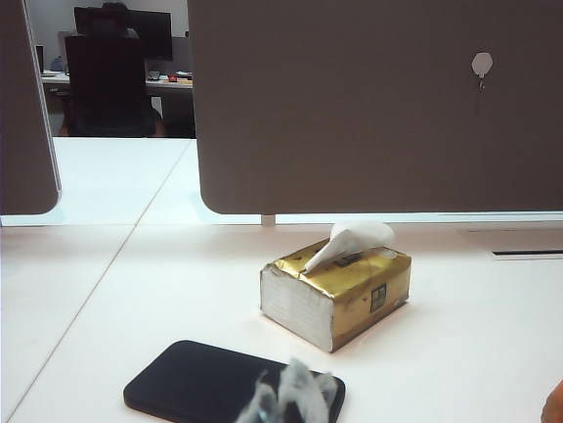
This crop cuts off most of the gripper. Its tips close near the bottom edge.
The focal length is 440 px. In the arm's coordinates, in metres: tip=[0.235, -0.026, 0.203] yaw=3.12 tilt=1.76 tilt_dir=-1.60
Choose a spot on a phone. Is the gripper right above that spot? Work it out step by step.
Phone: at (198, 386)
Where the gripper would land: below the image
Error right in the image ≈ -0.087 m
Error up in the image ≈ 0.217 m
Image right, in the arm's axes = (cos(yaw), sin(yaw)) = (cos(3.12), sin(3.12)) = (-1.000, 0.022)
Image up, in the arm's axes = (-sin(yaw), cos(yaw)) = (-0.022, -1.000)
Move = error right × image right + error up × image up = -0.087 × (-1.000, 0.022) + 0.217 × (-0.022, -1.000) = (0.082, -0.219) m
Goal = tip + move = (0.235, -0.026) + (0.082, -0.219) = (0.317, -0.245) m
Length of the move = √(0.082² + (-0.219)²) = 0.234 m
Lined up (within 0.02 m)? 0.234 ≥ 0.02, so no
